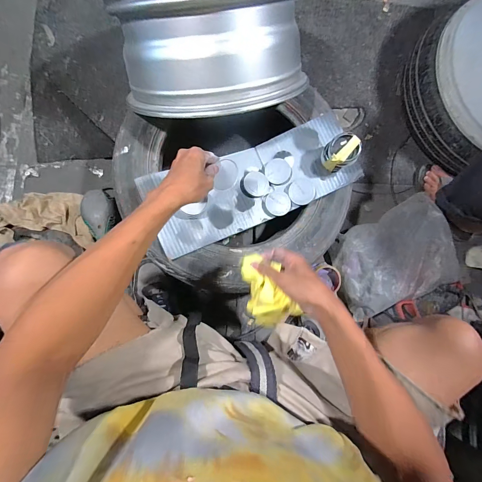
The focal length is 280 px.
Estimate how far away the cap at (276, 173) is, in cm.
65.7
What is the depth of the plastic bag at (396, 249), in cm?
75.3
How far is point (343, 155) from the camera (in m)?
0.579
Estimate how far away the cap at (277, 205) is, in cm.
64.3
